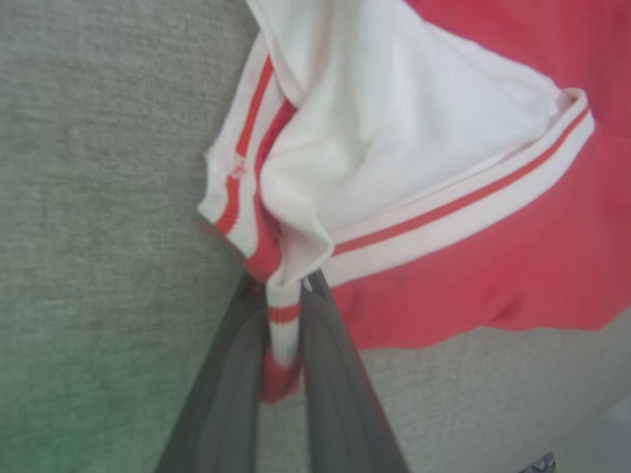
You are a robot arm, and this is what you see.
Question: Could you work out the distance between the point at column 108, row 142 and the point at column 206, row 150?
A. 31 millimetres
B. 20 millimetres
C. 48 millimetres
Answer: B

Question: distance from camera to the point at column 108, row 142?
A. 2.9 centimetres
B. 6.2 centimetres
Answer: B

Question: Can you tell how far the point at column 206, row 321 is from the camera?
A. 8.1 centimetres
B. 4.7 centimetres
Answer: A

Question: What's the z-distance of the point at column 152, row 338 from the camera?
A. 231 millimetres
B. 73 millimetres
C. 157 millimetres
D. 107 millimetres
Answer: B

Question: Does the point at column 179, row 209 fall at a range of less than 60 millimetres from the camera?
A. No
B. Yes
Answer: A

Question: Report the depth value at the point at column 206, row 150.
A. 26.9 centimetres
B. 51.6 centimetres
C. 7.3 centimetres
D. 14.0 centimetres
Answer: C

